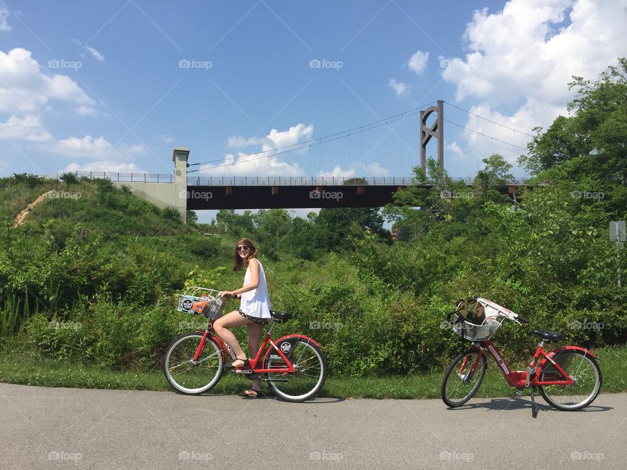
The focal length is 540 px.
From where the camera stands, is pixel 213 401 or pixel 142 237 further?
pixel 142 237

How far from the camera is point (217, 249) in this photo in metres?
55.1

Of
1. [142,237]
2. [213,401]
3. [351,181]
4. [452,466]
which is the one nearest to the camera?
[452,466]

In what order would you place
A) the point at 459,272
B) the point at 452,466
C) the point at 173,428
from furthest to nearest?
the point at 459,272 → the point at 173,428 → the point at 452,466

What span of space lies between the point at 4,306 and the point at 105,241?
2759 millimetres

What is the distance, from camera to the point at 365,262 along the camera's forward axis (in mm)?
10008

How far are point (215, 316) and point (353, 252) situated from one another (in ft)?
14.9

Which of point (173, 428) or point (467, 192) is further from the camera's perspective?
point (467, 192)

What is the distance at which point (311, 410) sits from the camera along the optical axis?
582 centimetres

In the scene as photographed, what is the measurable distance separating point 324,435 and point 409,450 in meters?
0.79

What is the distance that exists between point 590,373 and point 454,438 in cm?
230

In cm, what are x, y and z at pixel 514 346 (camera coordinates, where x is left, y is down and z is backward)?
(-315, 174, -837)

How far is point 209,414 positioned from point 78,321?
379cm

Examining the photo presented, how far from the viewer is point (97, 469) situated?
4.07 metres

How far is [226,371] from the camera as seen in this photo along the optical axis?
6641 millimetres

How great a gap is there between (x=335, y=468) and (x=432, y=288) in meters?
5.67

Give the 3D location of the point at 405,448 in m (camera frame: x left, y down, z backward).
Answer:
(-0.80, 1.85, -4.63)

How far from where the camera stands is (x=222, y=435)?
4863mm

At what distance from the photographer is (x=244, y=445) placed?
15.1ft

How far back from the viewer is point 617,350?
898cm

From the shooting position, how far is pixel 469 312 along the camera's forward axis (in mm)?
6051

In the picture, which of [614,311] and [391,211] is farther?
[391,211]

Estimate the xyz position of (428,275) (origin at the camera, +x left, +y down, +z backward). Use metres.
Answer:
(-2.07, 0.72, -9.59)
